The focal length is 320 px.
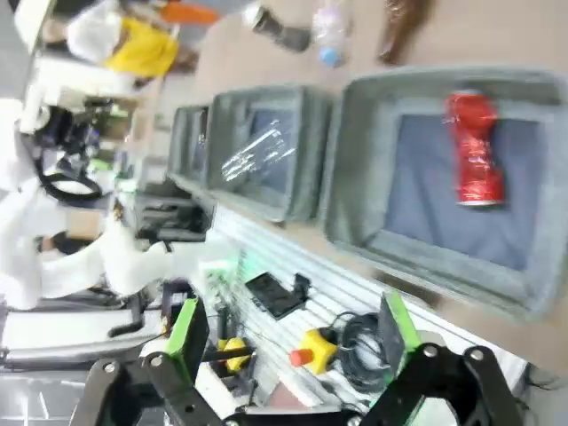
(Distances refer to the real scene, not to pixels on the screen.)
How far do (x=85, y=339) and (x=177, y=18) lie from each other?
3.384 metres

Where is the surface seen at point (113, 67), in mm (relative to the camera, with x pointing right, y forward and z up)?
(-1322, 2046, 1183)

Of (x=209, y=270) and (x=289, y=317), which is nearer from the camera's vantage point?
(x=289, y=317)

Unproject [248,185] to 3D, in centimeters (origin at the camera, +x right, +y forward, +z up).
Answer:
(-7.8, 69.0, 7.8)

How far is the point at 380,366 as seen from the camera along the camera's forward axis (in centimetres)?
55.4

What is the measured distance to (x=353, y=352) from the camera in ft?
1.998

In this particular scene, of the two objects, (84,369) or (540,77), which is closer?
(540,77)

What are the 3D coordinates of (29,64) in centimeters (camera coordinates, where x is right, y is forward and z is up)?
(-390.0, 337.8, 240.2)

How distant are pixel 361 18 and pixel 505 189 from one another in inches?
14.74

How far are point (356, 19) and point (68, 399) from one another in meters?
3.549

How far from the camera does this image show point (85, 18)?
1.663 meters

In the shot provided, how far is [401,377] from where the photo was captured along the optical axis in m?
0.085

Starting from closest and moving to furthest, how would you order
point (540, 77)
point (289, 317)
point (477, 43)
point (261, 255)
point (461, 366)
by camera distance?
point (461, 366)
point (540, 77)
point (477, 43)
point (289, 317)
point (261, 255)

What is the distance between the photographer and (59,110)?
413 millimetres

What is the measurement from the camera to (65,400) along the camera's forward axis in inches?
88.78

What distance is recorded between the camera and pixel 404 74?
31.6 cm

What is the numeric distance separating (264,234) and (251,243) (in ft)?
0.237

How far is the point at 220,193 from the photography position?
25.65 inches

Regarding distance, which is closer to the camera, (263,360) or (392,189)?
(392,189)

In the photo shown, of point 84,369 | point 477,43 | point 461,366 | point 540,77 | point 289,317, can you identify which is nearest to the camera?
point 461,366

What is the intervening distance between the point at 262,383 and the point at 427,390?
898mm

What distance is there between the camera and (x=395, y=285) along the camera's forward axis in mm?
415

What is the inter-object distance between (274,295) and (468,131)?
0.536m
